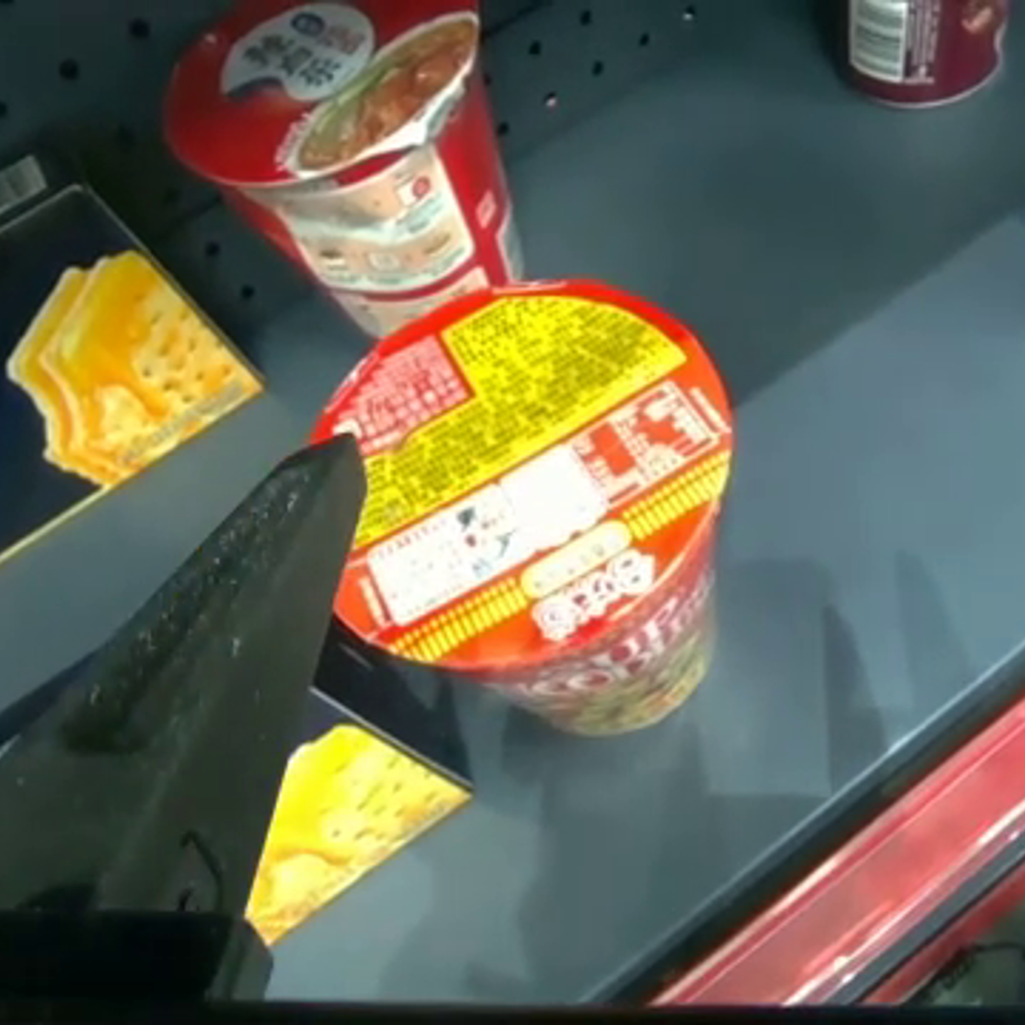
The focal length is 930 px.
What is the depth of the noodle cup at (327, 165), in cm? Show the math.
Actual size ~ 8.5 cm
Edge pixels: (222, 184), (494, 135)
Size in pixels = sqrt((494 - 222)**2 + (184 - 135)**2) = 276 px
Depth = focal length * actual size / size in pixels = 930 * 8.5 / 276 = 28.6 cm
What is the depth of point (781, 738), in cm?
27.1
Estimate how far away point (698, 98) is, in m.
0.405
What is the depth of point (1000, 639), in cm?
27.5
